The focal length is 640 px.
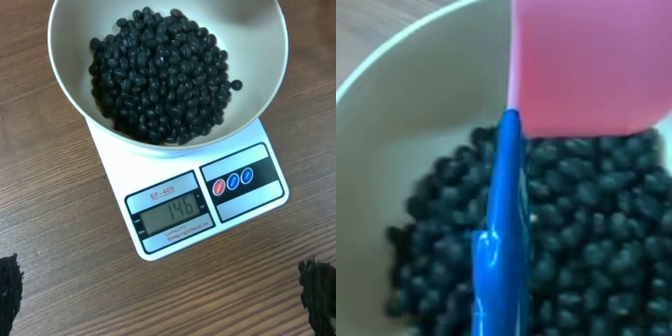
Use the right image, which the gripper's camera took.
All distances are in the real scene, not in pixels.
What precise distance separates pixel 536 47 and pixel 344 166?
0.140 m

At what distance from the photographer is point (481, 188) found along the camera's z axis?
0.257m

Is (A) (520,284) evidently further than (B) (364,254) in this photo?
No

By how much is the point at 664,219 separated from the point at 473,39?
0.103 metres

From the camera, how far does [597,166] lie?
25.4 cm

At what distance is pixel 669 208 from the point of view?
0.246 m

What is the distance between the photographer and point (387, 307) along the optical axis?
0.251 m

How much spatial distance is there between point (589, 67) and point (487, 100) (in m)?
0.149

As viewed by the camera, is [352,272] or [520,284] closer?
[520,284]

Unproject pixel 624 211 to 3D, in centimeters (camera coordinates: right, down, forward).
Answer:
(4.5, 1.7, 24.0)

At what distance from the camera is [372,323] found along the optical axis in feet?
0.789

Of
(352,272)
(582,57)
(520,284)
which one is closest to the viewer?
(520,284)

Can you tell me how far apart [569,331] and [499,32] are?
119 mm

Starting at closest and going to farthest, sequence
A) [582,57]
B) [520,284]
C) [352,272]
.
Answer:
[520,284] → [582,57] → [352,272]

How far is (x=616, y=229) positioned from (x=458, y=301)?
0.065m

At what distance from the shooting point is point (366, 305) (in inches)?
9.62

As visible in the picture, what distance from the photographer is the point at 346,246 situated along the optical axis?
0.248 metres

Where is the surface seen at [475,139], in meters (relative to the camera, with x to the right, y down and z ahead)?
(-0.013, -0.012, 0.284)

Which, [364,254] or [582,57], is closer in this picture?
[582,57]

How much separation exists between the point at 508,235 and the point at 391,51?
16.6cm

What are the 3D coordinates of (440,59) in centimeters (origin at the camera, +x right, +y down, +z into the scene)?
(-2.6, -4.3, 25.8)

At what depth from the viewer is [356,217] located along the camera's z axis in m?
0.256

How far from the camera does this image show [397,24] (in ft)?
1.314
